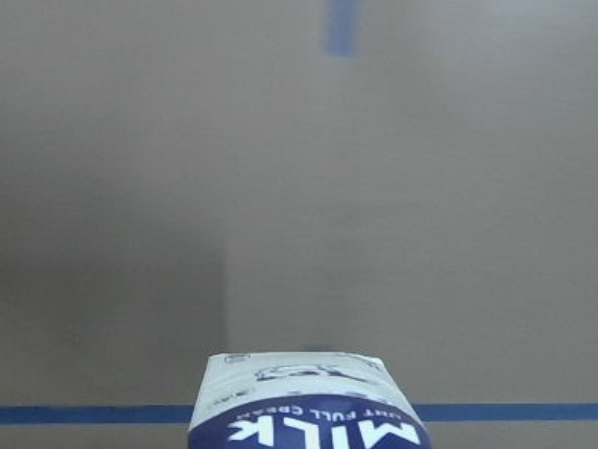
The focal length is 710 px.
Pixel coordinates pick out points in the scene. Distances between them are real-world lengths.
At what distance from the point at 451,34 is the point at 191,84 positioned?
131 millimetres

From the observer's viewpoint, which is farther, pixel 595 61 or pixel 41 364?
pixel 595 61

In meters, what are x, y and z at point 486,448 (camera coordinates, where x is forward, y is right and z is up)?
(0.375, 0.099, -0.119)

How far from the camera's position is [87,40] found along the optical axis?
12.91 inches

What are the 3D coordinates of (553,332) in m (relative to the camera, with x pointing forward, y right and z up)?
(0.375, 0.134, -0.057)

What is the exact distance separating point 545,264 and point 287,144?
14.9 centimetres

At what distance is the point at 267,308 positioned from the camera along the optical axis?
1.142 feet

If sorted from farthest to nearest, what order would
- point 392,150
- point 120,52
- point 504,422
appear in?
point 504,422
point 392,150
point 120,52

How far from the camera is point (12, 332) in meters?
0.334

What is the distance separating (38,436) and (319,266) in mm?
162

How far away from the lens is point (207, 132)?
338 millimetres

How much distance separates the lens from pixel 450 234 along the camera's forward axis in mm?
360

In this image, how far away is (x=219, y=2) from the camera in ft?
1.101

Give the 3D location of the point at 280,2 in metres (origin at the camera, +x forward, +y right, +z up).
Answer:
(0.340, -0.009, 0.106)

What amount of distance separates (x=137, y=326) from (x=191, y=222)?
5.8 centimetres

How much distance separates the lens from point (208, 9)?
1.099ft

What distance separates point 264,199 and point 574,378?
0.631 feet

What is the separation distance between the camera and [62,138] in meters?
0.330

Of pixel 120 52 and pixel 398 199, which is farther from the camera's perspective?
pixel 398 199

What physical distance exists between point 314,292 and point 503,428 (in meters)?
0.128

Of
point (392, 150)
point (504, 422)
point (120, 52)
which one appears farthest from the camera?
point (504, 422)

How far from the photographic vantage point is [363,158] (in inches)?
13.79

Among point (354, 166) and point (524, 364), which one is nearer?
point (354, 166)
